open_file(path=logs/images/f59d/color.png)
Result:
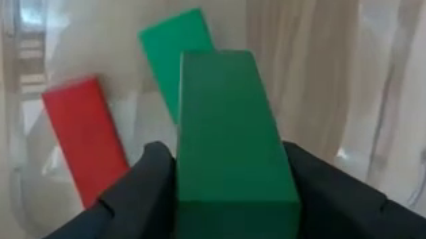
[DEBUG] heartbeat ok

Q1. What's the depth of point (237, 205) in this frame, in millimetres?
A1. ~85 mm

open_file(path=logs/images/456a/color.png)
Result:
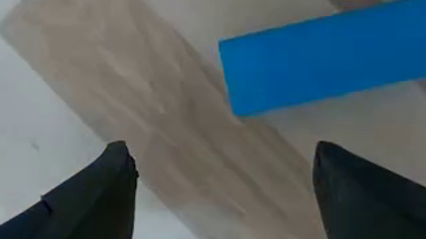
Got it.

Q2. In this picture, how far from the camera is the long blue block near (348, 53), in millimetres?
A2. ~134 mm

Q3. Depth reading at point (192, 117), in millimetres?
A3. ~152 mm

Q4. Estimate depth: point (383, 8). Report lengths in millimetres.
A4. ~133 mm

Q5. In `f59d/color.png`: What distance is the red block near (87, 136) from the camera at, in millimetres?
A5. ~193 mm

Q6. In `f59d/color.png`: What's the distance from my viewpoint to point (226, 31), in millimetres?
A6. ~211 mm

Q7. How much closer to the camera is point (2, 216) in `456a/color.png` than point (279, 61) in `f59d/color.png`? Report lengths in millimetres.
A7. 67 mm

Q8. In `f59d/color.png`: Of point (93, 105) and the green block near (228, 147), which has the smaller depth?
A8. The green block near (228, 147)

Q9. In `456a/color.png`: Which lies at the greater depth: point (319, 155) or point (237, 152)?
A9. Point (237, 152)

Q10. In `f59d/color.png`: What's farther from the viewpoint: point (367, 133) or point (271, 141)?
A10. Point (367, 133)

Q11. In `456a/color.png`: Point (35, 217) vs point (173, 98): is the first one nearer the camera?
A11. Yes

